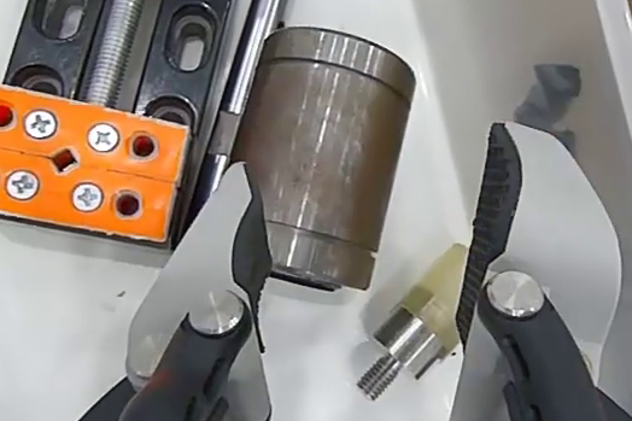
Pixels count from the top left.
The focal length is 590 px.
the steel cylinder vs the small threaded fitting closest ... The steel cylinder.
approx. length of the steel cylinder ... 0.071 meters.
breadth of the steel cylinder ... 0.048 meters.
